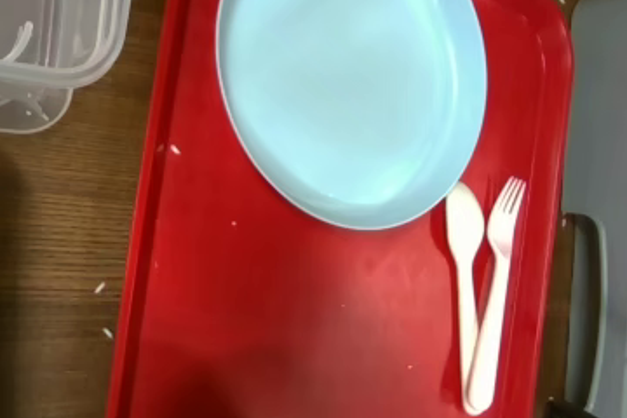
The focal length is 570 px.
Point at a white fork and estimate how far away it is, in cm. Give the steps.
Position in the image: (505, 209)
Endpoints: (475, 411), (511, 177)
Size in pixels = √((511 - 475)² + (411 - 177)²) = 237 px
True size ≈ 16.1 cm
Depth = focal length · true size / size in pixels = 570 · 16.1 / 237 = 38.7 cm
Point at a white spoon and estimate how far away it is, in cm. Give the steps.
Position in the image: (464, 209)
Endpoints: (465, 185), (465, 410)
Size in pixels = 410 - 185 = 225 px
True size ≈ 15.0 cm
Depth = focal length · true size / size in pixels = 570 · 15.0 / 225 = 38.0 cm
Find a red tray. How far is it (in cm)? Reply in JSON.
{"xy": [289, 340], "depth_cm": 32.1}
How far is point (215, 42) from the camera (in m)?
0.29
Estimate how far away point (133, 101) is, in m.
0.28
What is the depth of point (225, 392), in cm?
30.4
